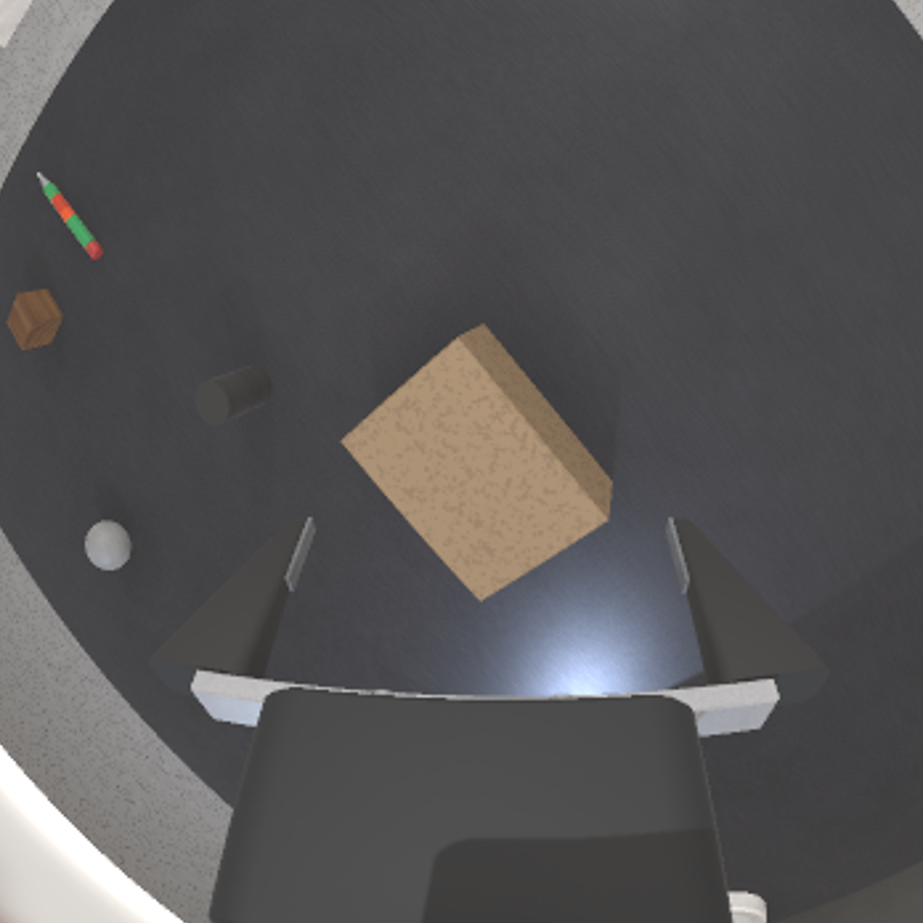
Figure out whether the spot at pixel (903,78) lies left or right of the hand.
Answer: Right.
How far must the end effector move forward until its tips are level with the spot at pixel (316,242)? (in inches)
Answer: 6.9 inches.
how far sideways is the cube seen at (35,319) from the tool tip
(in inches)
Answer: Left: 13.3 inches.
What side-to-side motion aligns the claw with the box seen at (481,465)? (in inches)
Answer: Left: 0.3 inches.
